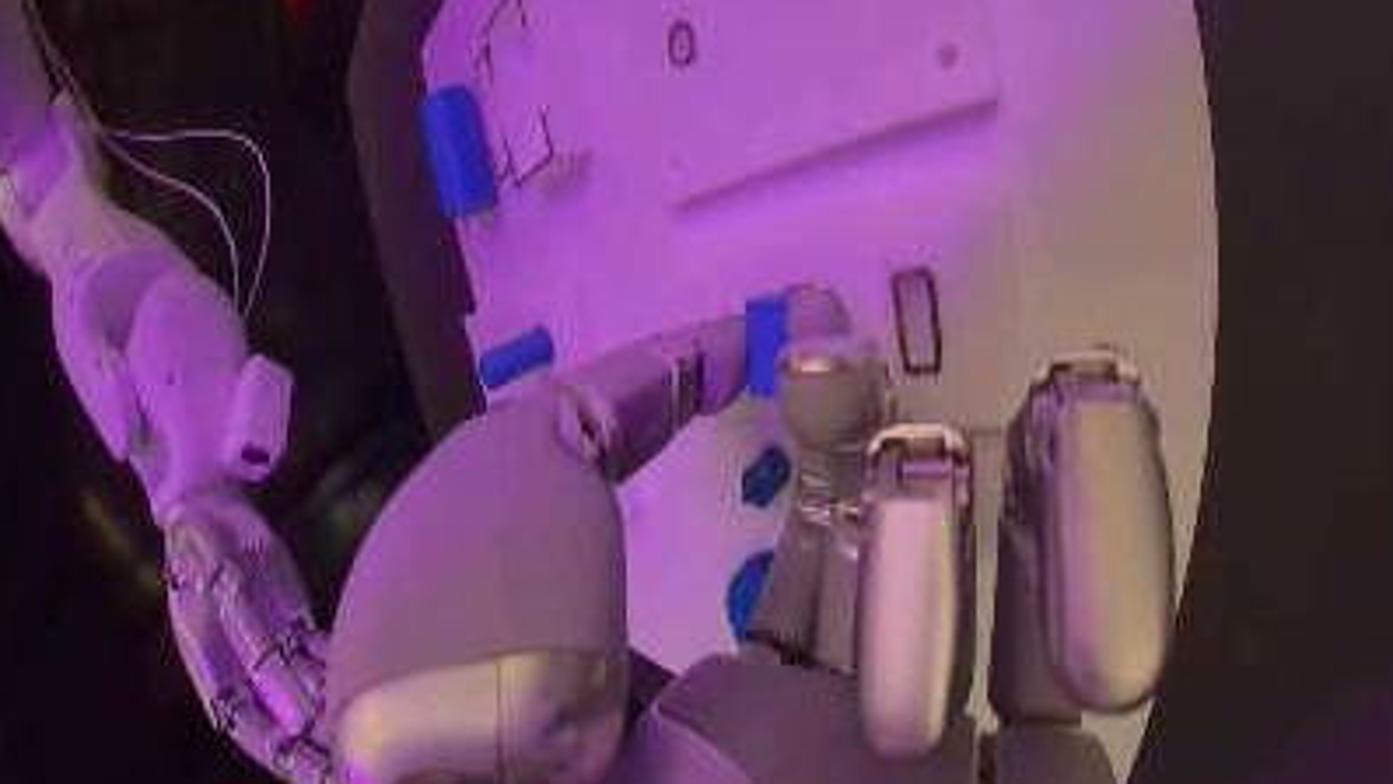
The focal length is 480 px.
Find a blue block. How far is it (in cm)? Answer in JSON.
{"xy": [453, 120], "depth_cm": 22.5}
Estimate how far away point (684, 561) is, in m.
0.242
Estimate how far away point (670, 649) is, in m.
0.286
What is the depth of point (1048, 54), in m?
0.085
